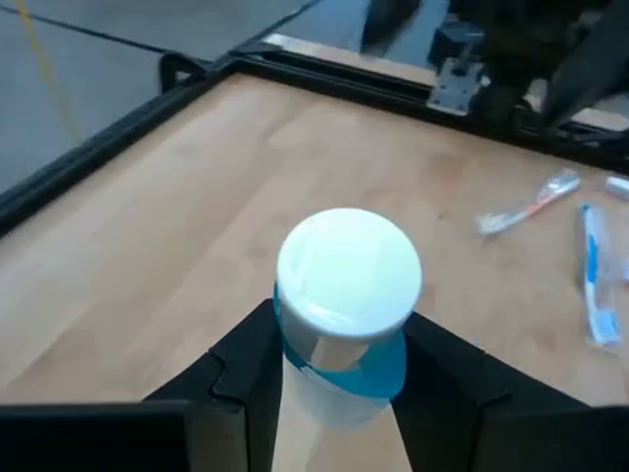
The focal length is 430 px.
**Question:** Compare the depth of the small tube near x=343, y=315 and the surface at x=173, y=359; which is closer to the camera? Answer in a sentence.
**Answer:** In the comparison between the small tube near x=343, y=315 and the surface at x=173, y=359, the closer to the camera is the small tube near x=343, y=315.

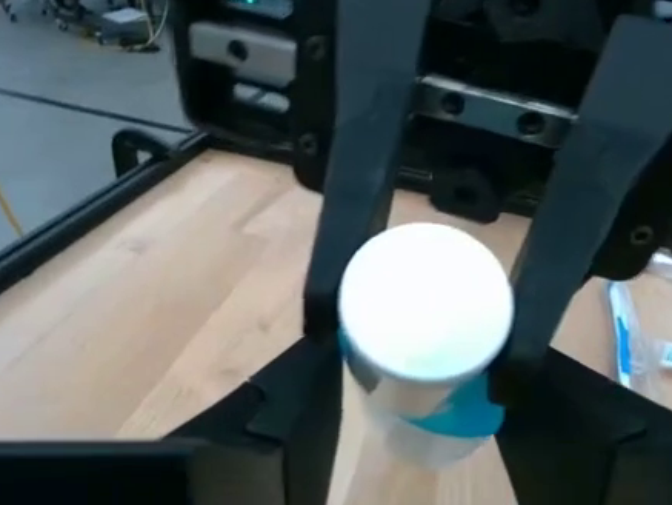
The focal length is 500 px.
**Question:** Compare the depth of the white cap near x=374, y=351 and the surface at x=615, y=300; which is closer to the camera? Answer in a sentence.
**Answer:** In the comparison between the white cap near x=374, y=351 and the surface at x=615, y=300, the closer to the camera is the white cap near x=374, y=351.

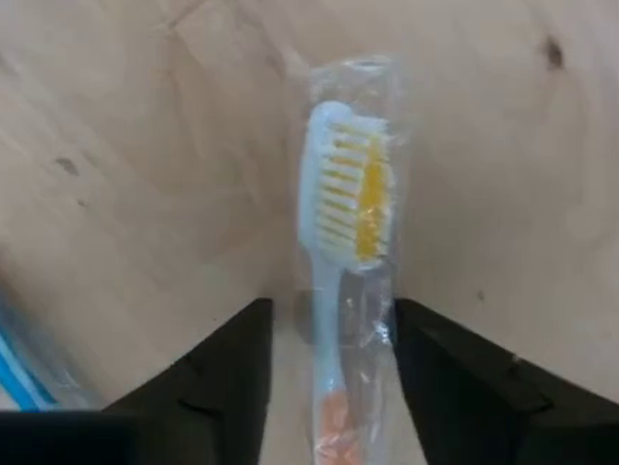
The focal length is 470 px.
**Question:** Compare the depth of the surface at x=273, y=433 and the surface at x=580, y=400; which is closer to the camera? Answer in a sentence.
**Answer:** In the comparison between the surface at x=273, y=433 and the surface at x=580, y=400, the closer to the camera is the surface at x=580, y=400.

